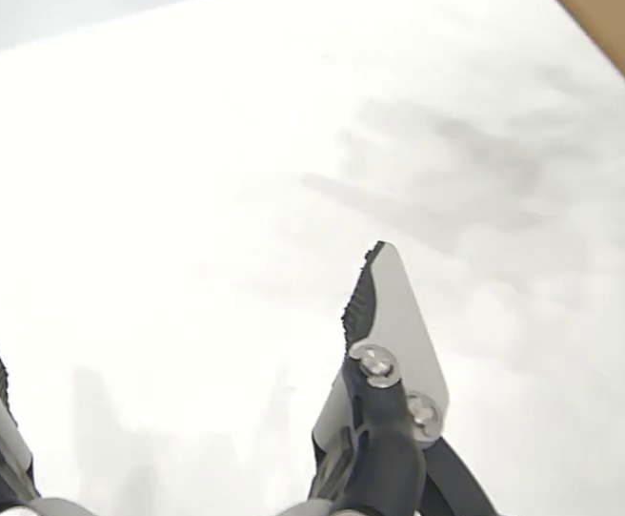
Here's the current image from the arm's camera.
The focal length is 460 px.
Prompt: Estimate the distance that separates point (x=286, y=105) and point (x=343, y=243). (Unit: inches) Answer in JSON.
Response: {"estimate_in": 5.8}

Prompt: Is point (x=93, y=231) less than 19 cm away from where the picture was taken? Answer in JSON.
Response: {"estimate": false}

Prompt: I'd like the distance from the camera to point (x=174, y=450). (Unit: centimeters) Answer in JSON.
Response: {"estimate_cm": 22.8}

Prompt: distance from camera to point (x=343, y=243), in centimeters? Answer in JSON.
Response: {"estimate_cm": 33.7}

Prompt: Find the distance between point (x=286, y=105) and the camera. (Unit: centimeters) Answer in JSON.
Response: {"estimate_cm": 40.6}

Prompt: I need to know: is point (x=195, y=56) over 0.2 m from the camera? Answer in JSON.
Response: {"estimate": true}

